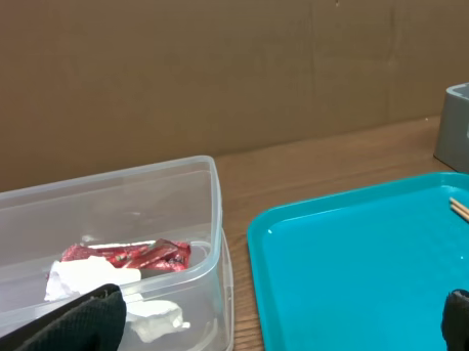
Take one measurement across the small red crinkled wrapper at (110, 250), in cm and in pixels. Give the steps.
Real span ≈ 11.3 cm
Edge pixels: (68, 248), (189, 256)
Span in pixels = √((189 - 68)² + (256 - 248)²) = 121 px
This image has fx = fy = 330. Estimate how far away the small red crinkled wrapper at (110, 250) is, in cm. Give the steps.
Depth = focal length × real span / span in pixels = 330 × 11.3 / 121 = 30.8 cm
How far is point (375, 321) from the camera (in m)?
0.277
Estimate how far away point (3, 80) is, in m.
0.489
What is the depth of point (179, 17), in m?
0.492
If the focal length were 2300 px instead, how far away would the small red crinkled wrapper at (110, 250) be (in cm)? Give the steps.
Depth = focal length × real span / span in pixels = 2300 × 11.3 / 121 = 214.8 cm
